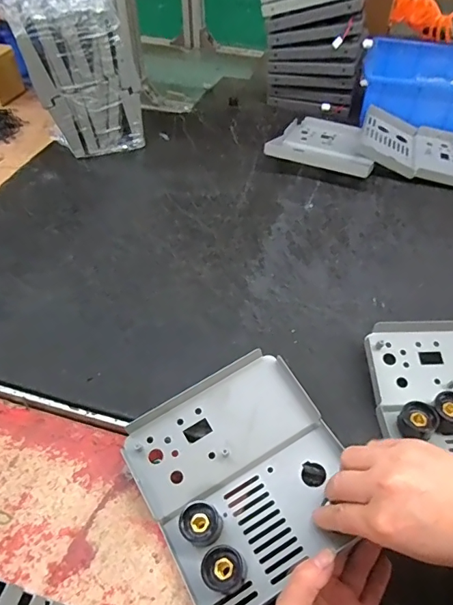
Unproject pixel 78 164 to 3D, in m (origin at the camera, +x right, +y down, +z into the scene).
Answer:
(-0.234, -0.215, 0.738)

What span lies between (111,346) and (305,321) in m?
0.204

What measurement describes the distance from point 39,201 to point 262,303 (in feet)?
1.221

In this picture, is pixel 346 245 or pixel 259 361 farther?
pixel 346 245

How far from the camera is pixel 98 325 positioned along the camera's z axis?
483 millimetres

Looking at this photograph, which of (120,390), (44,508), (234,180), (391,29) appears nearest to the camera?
(44,508)

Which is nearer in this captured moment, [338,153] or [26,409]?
[26,409]

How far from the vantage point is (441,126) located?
30.79 inches

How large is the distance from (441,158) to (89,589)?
0.748m

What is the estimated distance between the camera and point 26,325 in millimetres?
485

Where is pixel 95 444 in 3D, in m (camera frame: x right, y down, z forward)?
(-0.118, 0.129, 0.396)

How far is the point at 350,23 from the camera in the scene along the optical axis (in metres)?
0.763

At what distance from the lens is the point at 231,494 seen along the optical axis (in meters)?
0.349

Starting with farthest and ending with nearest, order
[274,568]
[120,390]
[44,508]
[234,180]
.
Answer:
[234,180]
[120,390]
[44,508]
[274,568]

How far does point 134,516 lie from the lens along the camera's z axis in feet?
1.150

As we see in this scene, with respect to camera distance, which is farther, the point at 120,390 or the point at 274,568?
the point at 120,390

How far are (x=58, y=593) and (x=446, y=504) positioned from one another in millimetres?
277

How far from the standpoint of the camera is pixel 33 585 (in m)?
0.313

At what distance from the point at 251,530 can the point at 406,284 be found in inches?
13.22

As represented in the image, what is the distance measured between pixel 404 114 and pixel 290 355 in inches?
21.69

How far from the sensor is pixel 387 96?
769 mm

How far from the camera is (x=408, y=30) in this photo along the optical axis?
3.785 feet

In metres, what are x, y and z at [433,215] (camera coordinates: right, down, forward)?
(0.284, -0.117, 0.620)
